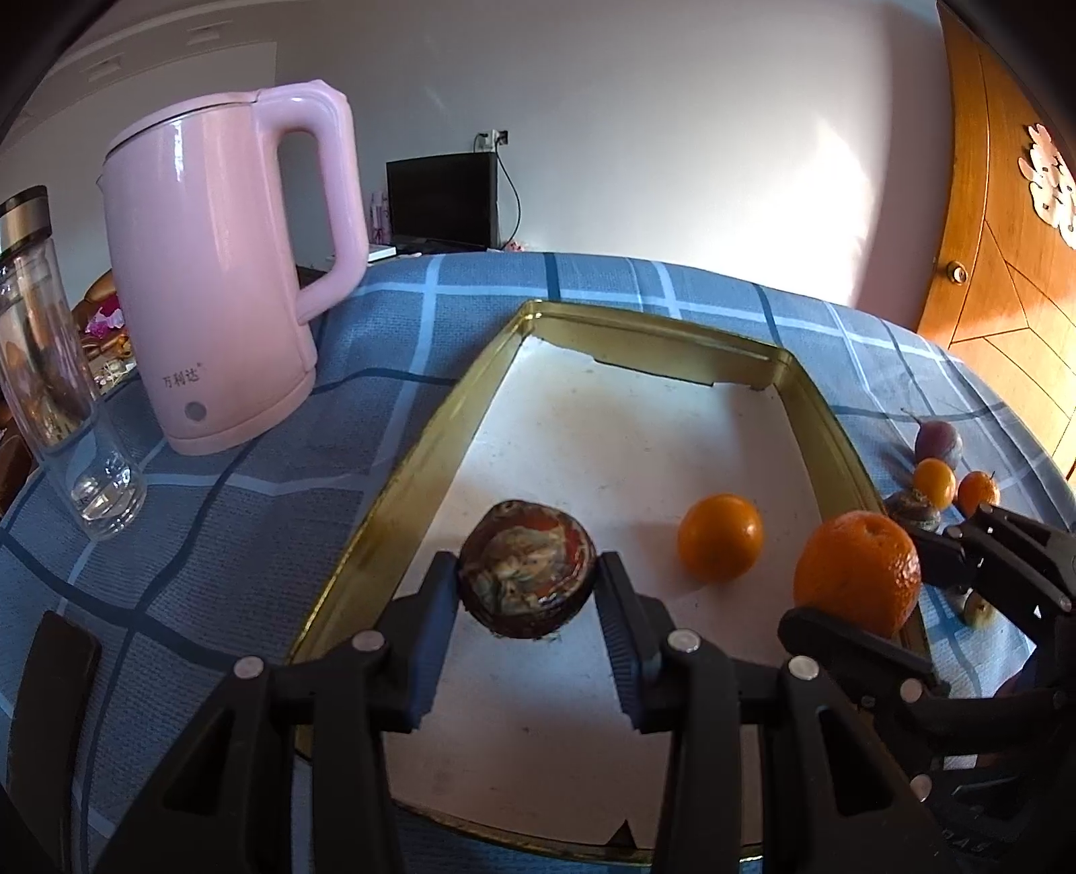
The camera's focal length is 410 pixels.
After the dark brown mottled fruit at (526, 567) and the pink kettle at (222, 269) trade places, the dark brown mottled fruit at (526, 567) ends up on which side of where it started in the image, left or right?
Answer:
left
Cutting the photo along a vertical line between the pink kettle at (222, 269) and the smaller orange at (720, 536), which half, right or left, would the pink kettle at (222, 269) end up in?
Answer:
left
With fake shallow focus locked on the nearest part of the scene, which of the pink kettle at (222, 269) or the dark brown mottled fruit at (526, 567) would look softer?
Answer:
the pink kettle
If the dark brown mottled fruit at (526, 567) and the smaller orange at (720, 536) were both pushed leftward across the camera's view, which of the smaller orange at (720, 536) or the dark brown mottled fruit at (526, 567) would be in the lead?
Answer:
the dark brown mottled fruit
